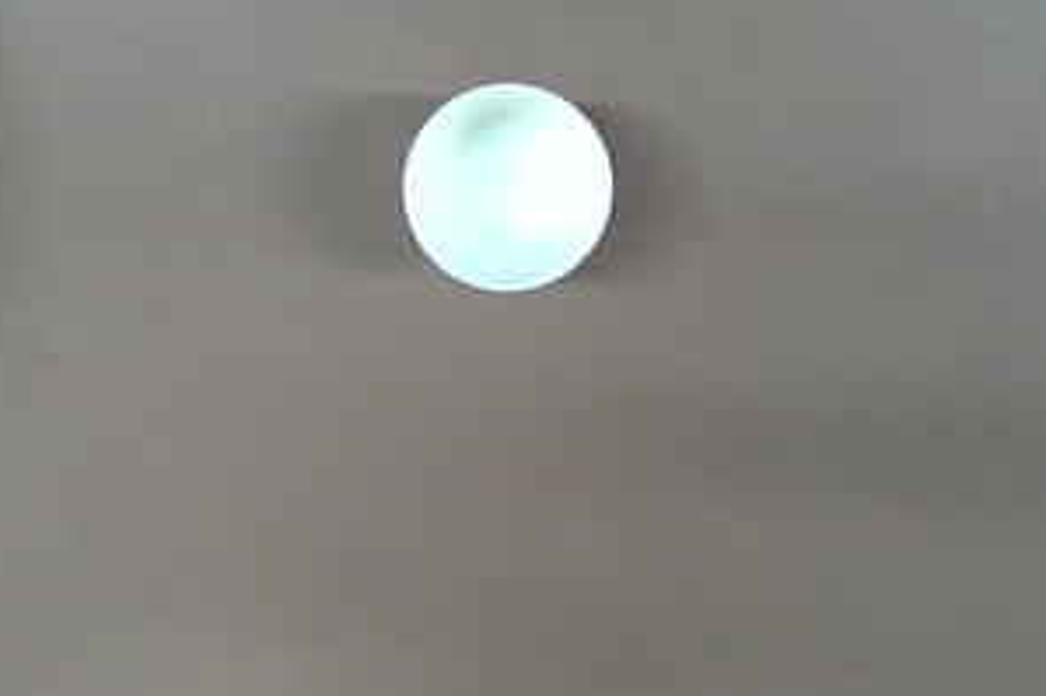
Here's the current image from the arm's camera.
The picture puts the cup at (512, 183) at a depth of 0.517 m.
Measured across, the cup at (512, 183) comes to 0.076 m.
